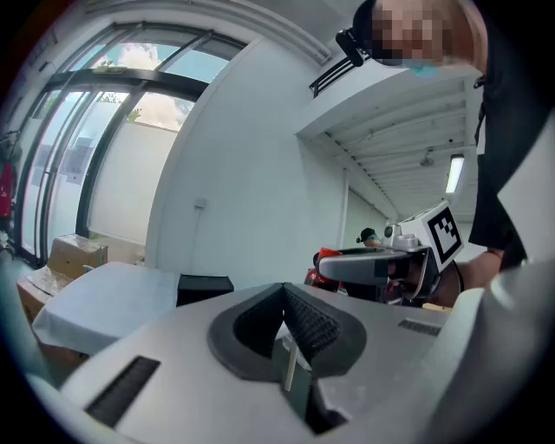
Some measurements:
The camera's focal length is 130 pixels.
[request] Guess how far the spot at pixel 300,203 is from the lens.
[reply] 1553 mm.
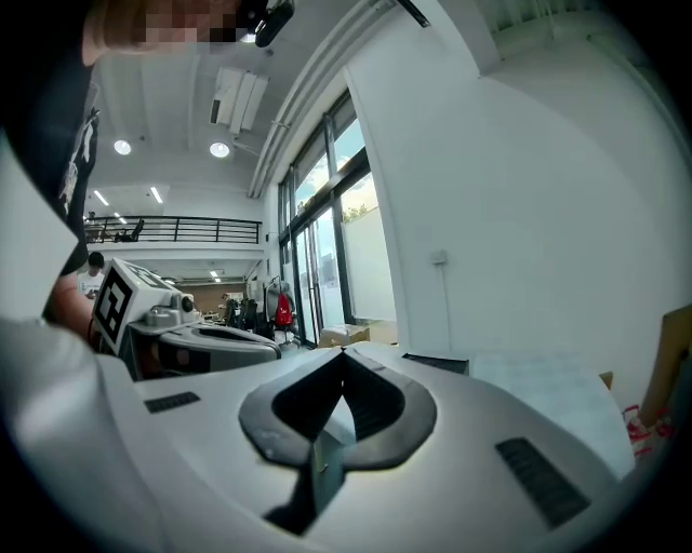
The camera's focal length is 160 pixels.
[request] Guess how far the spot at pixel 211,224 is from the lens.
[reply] 4151 mm.
